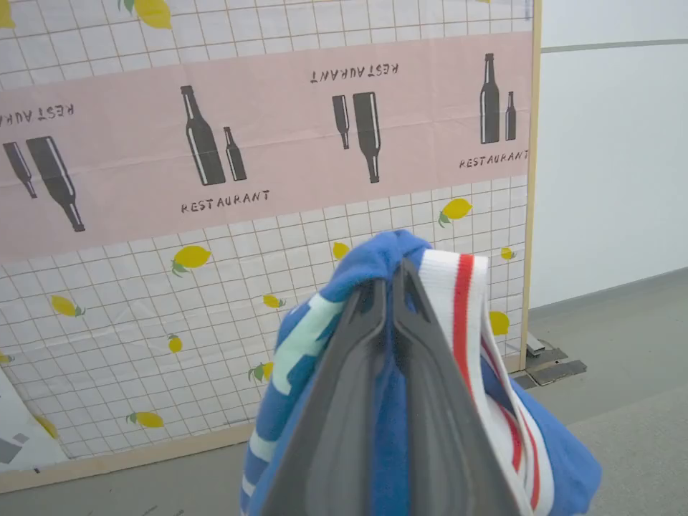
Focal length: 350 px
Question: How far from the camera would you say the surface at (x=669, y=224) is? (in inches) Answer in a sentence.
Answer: From the viewpoint of this photo, the surface at (x=669, y=224) is 42.0 inches away.

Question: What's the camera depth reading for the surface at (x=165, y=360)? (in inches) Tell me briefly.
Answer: The scene depth at the surface at (x=165, y=360) is 32.5 inches.

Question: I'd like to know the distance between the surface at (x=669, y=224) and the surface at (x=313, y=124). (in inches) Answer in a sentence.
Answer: The real-world distance between the surface at (x=669, y=224) and the surface at (x=313, y=124) is approximately 48.2 inches.

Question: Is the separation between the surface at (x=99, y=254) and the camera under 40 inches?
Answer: Yes.

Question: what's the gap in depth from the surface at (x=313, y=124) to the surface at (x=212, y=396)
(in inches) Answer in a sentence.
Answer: Along the optical axis, the surface at (x=212, y=396) is offset behind the surface at (x=313, y=124) by 8.8 inches.

